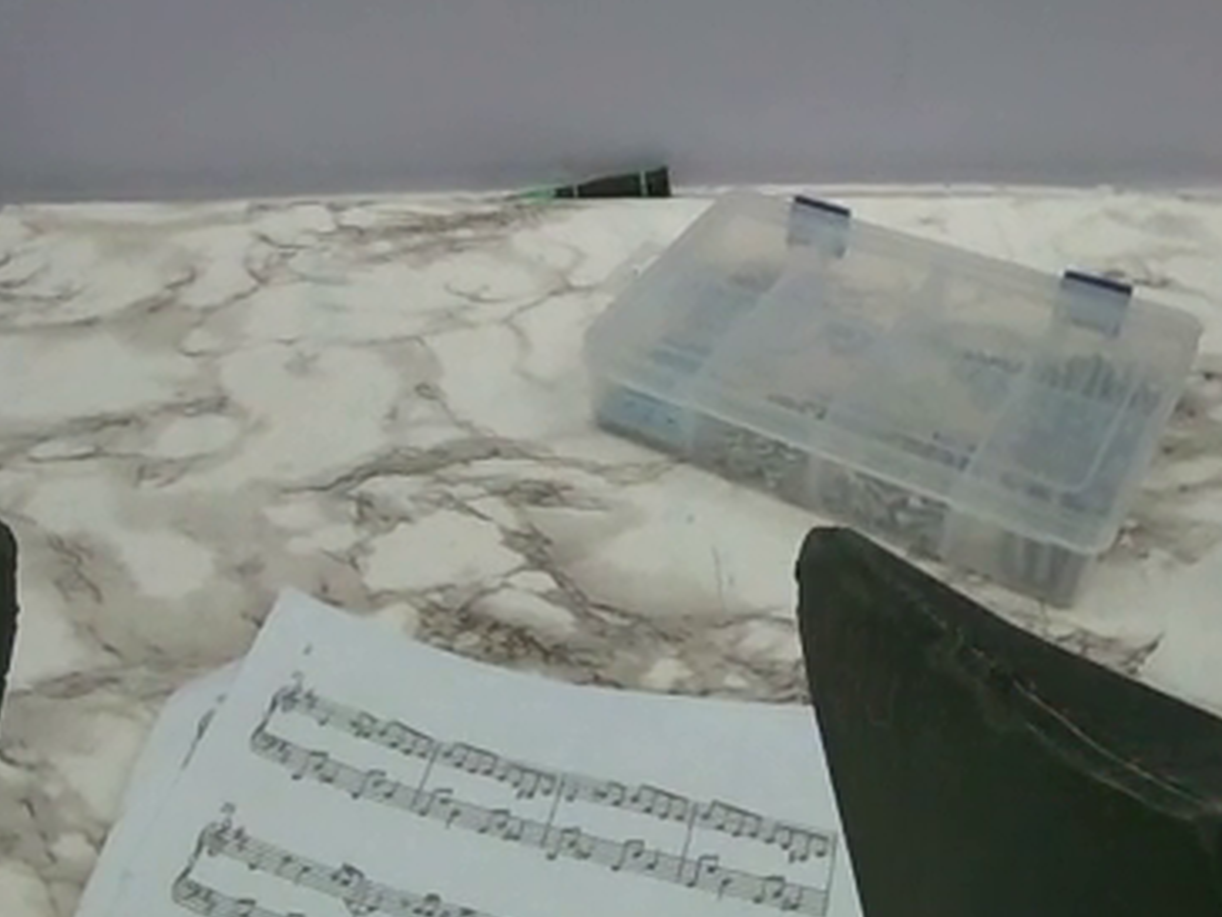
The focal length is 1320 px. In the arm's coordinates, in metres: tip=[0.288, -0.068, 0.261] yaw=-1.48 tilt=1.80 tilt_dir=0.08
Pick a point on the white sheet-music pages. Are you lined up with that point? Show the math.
White sheet-music pages: at (485, 911)
Where the gripper would land if lowered straight down: below the picture
Gap right in the picture: about 0.000 m
Gap up in the picture: about 0.101 m
Picture right, in the arm's axes = (cos(yaw), sin(yaw)) = (cos(-1.48), sin(-1.48)) = (0.091, -0.996)
Picture up, in the arm's axes = (-sin(yaw), cos(yaw)) = (0.996, 0.091)
Move = gap right * picture right + gap up * picture up = 0.000 * (0.091, -0.996) + 0.101 * (0.996, 0.091) = (0.101, 0.009) m
Goal = tip + move = (0.288, -0.068) + (0.101, 0.009) = (0.389, -0.059) m
Distance to move = sqrt(0.101^2 + 0.009^2) = 0.101 m
Lined up (within 0.02 m)? 0.101 >= 0.02, so no
